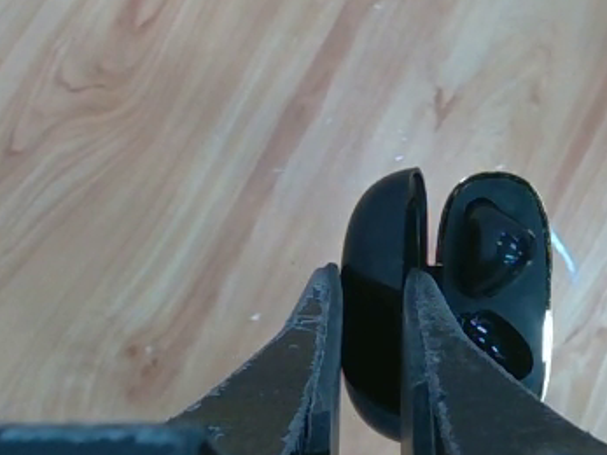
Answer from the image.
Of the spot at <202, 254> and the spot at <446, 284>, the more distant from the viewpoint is the spot at <202, 254>.
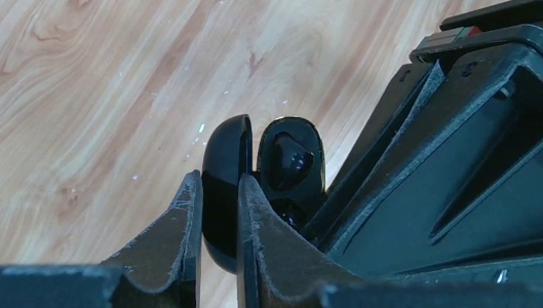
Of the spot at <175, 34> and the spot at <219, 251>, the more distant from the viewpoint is the spot at <175, 34>.
